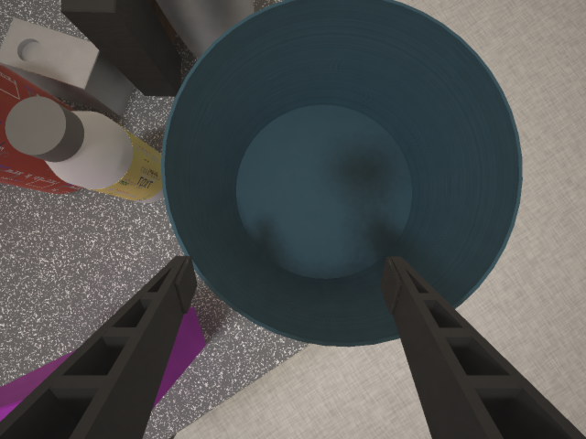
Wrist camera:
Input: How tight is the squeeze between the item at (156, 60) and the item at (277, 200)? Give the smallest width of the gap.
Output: 0.053 m
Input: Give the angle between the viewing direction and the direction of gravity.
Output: 5 deg
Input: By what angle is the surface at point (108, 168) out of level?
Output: 66 deg
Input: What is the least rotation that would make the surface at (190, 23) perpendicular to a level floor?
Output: 2 deg
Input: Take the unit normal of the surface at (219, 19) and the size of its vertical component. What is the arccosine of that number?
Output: 88 deg
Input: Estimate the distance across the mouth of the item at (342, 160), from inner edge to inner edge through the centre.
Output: 0.199 m
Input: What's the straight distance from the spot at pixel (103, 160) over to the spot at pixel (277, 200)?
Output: 0.129 m
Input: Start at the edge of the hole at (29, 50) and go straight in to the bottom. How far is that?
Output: 0.004 m
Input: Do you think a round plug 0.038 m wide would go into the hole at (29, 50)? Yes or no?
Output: no
